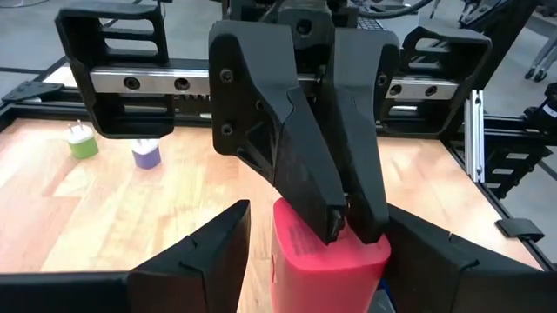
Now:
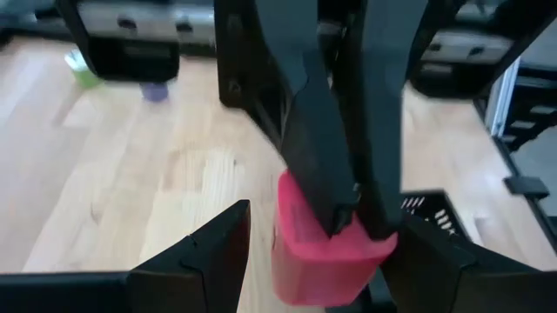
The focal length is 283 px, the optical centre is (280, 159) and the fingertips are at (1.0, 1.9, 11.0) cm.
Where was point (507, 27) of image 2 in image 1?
[451, 72]
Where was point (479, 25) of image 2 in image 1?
[429, 73]
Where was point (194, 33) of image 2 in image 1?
[190, 89]
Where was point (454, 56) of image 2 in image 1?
[414, 96]
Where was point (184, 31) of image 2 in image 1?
[182, 87]
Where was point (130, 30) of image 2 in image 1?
[134, 89]
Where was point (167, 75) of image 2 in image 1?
[164, 129]
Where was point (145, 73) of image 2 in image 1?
[143, 129]
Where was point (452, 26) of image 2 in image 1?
[406, 75]
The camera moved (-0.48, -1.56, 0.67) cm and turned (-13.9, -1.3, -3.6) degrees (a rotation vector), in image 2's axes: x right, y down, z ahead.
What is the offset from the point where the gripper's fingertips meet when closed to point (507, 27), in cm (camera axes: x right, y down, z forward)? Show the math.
In image 1: (451, 72)
Lens distortion: small
With the camera's turn undone = (451, 72) rotated by (13.9, 1.3, 3.6) degrees = (488, 0)
Shift in y = 0 - 27 = -27 px
Pixels from centre = 0 - 159 = -159 px
Depth = (focal length * move down - pixels from centre * move ahead) / shift = (283 * (-1.56) - (-159) * 0.67) / (-27) = (-441.48 - (-106.53)) / (-27) = -334.95 / (-27) = 12.4 cm
Right of the camera ~ 10.1 cm
Down from the camera ~ -5.9 cm
From the fingertips = (right, down, depth) - fingertips = (10.1, -5.9, 12.4) - (1.0, 1.9, 11.0) = (9.1, -7.8, 1.4) cm
If I closed now, would that point be between the fingertips? no
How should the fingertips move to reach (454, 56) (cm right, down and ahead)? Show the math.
In image 1: (414, 96)
Lens distortion: small
With the camera's turn undone = (414, 96) rotated by (13.9, 1.3, 3.6) degrees = (440, 27)
Shift in y = 27 - 56 = -29 px
Pixels from centre = 27 - 159 = -132 px
Depth = (focal length * move down - pixels from centre * move ahead) / shift = (283 * (-1.56) - (-132) * 0.67) / (-29) = (-441.48 - (-88.44)) / (-29) = -353.04 / (-29) = 12.2 cm
Right of the camera = (x - centre x) * depth / focal length = (454 - 280) * 12.2 / 283 = 7.5 cm
Down from the camera = (y - centre y) * depth / focal length = (56 - 159) * 12.2 / 283 = -4.4 cm
From the fingertips = (right, down, depth) - fingertips = (7.5, -4.4, 12.2) - (1.0, 1.9, 11.0) = (6.5, -6.3, 1.2) cm
If I closed now, would that point be between the fingertips? no
